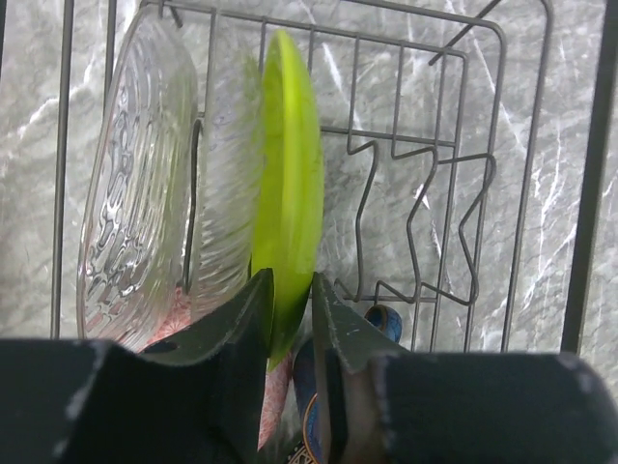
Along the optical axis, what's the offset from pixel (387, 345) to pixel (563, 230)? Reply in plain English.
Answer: The range offset of pixel (563, 230) beyond pixel (387, 345) is 0.224 m.
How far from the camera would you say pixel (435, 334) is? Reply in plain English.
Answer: The distance from the camera to pixel (435, 334) is 0.291 m.
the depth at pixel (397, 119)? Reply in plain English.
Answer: Pixel (397, 119) appears at a camera distance of 0.272 m.
